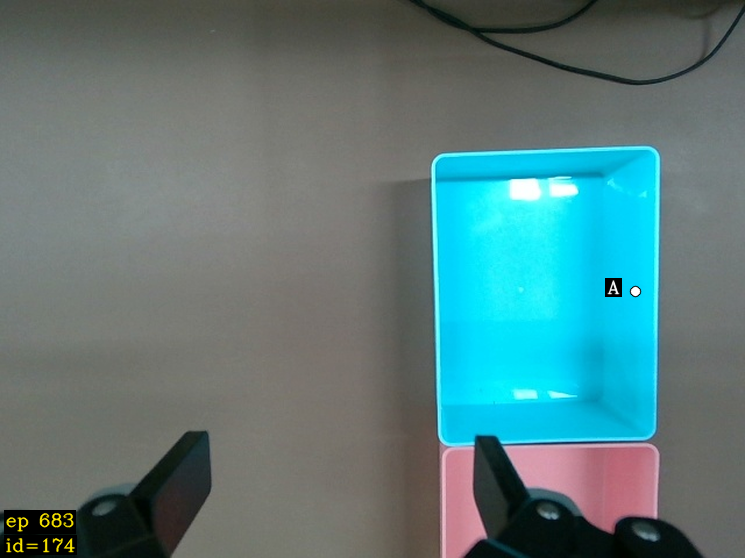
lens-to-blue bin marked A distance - 51 cm
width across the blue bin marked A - 25 cm
